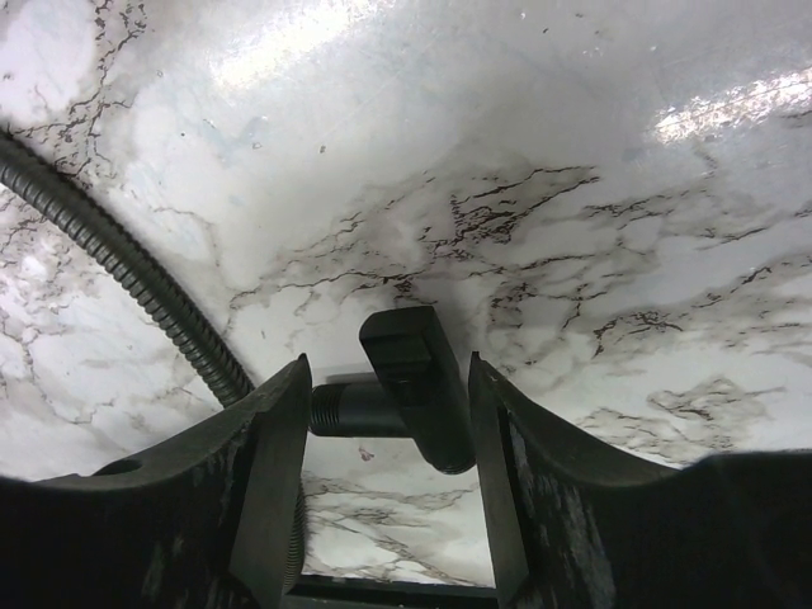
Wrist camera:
fingertips → the black hose at [27, 176]: 5.7 inches.
